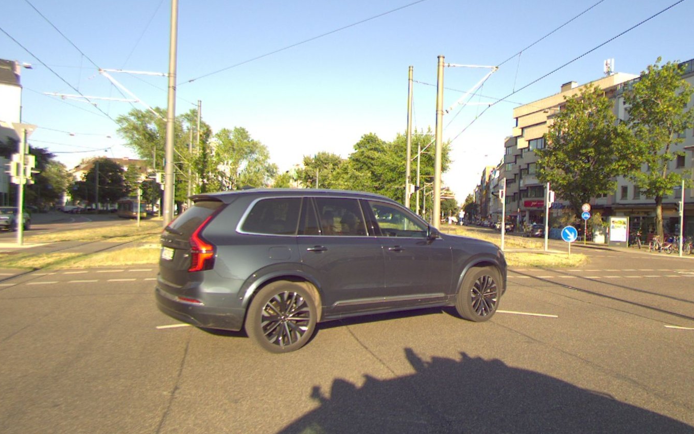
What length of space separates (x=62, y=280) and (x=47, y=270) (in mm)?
2666

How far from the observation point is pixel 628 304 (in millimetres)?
8588

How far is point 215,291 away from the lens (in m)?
5.18

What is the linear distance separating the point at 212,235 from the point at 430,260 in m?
2.73

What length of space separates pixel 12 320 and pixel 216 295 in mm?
3777

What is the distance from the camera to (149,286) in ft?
19.0

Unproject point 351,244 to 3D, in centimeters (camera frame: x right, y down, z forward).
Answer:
(6, 30, 594)

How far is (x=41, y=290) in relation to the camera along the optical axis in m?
9.87

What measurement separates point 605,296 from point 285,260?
284 inches

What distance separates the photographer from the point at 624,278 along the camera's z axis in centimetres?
1267

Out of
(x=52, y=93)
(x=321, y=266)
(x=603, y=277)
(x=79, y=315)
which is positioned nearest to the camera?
(x=321, y=266)

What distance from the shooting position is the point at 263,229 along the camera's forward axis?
5618 mm

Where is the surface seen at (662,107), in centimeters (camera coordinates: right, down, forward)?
(2450, -815, 3748)

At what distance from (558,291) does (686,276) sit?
5.95m

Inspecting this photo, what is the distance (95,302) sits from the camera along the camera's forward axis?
851cm

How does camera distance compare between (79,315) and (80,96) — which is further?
(80,96)

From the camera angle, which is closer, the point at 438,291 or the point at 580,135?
the point at 438,291

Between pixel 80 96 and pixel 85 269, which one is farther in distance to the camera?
pixel 80 96

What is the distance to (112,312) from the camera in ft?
25.3

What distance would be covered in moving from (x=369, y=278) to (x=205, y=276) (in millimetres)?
1880

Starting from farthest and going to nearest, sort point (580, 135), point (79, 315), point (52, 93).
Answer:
point (580, 135) > point (52, 93) > point (79, 315)

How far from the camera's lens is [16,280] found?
38.0 ft

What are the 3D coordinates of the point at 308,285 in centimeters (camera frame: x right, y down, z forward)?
(-42, 75, 581)
